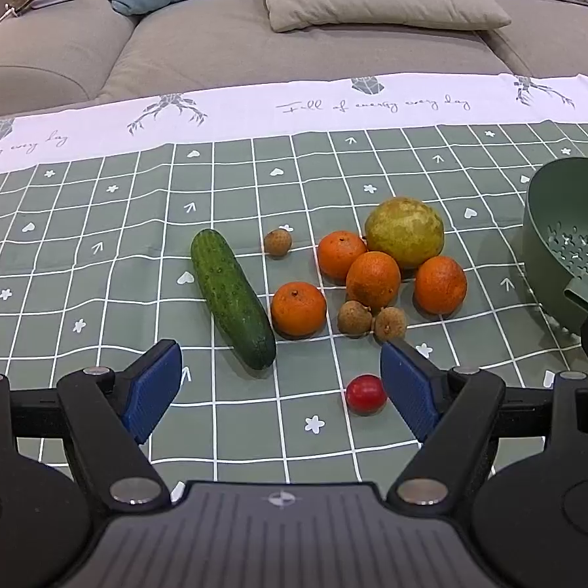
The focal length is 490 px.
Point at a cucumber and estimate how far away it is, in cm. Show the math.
Position in the image: (232, 298)
Edge pixels: (210, 313), (253, 289)
Size in pixels = √((253 - 210)² + (313 - 289)²) = 49 px
Actual size ≈ 3.9 cm
Depth = focal length · actual size / size in pixels = 490 · 3.9 / 49 = 39.0 cm
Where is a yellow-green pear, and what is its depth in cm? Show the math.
Position in the image: (404, 233)
Edge pixels: (372, 211), (441, 253)
Size in pixels = √((441 - 372)² + (253 - 211)²) = 81 px
Actual size ≈ 6.9 cm
Depth = focal length · actual size / size in pixels = 490 · 6.9 / 81 = 41.7 cm
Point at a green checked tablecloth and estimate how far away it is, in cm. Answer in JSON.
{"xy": [49, 266], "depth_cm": 45.1}
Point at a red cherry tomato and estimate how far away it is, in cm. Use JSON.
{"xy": [366, 393], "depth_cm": 32.4}
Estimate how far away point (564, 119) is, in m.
0.618
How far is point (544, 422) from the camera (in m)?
0.083
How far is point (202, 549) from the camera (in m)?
0.050
